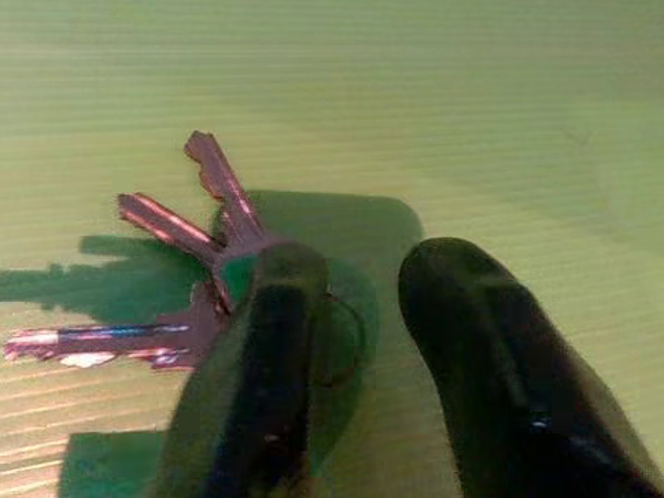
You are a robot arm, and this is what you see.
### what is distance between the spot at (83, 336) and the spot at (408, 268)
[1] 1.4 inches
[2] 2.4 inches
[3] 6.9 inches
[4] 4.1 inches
2

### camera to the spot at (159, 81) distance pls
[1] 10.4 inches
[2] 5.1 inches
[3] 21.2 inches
2

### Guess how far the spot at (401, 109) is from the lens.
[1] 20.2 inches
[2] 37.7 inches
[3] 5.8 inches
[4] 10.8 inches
3

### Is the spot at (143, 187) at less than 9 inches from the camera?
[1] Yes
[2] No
1

